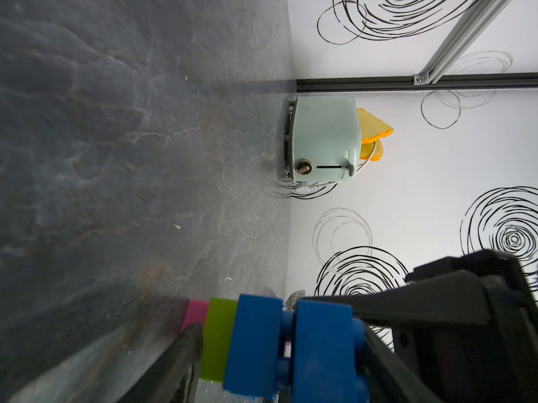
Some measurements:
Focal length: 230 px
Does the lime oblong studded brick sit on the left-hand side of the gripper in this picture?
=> yes
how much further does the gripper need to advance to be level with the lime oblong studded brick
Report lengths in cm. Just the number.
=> 0.7
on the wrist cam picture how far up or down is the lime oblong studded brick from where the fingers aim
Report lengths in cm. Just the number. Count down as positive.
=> -0.1
